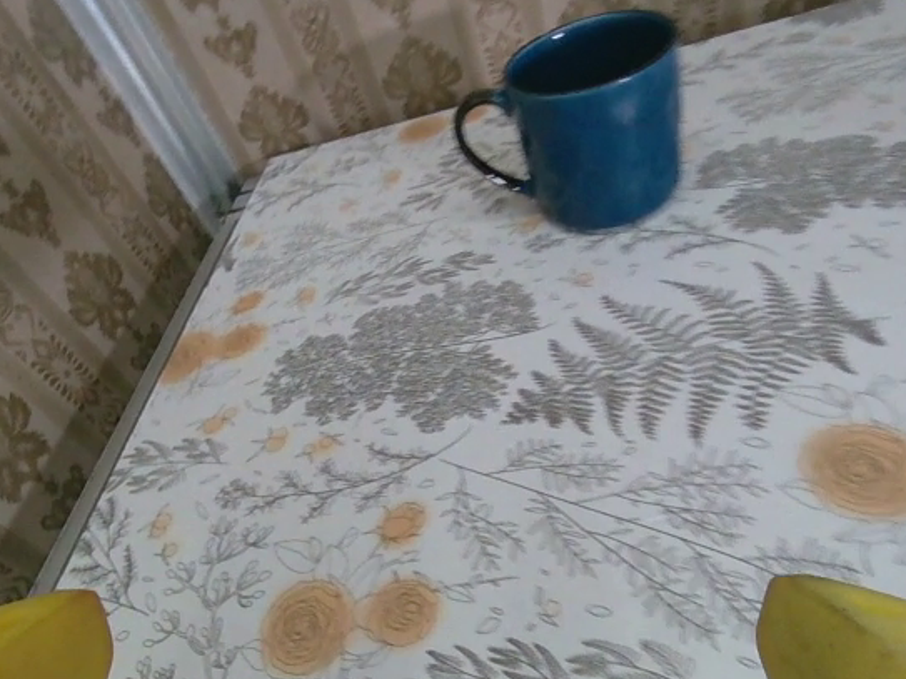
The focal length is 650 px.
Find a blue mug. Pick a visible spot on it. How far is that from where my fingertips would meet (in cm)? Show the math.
Where the fingertips would meet: pixel (432, 615), depth ≈ 9.4 cm
Blue mug: pixel (589, 92), depth ≈ 29.9 cm
Ahead = object depth - fingertip depth = 29.9 - 9.4 = 20.5 cm
Right of the fingertips ≈ 7.7 cm
Down from the fingertips ≈ -16.7 cm
Total distance = √(ahead² + right² + down²) = √(20.5² + 7.7² + (-16.7)²) = 27.5 cm
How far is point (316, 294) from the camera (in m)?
0.416
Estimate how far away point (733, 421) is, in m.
0.258
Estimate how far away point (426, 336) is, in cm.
35.4
